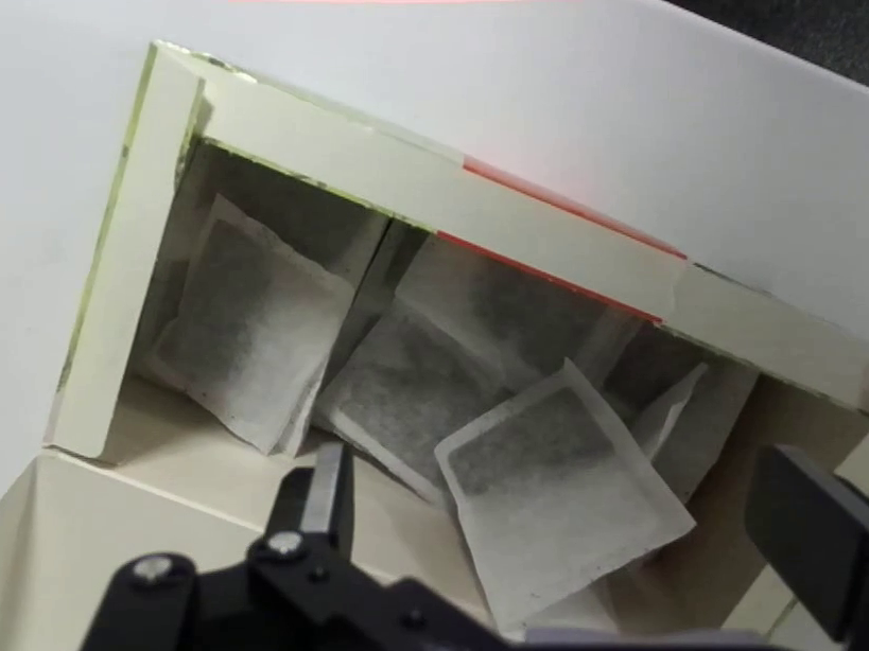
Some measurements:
[request] How far should the jaws open to grab the paper tea bag @ column 568, row 505?
[reply] 66 mm
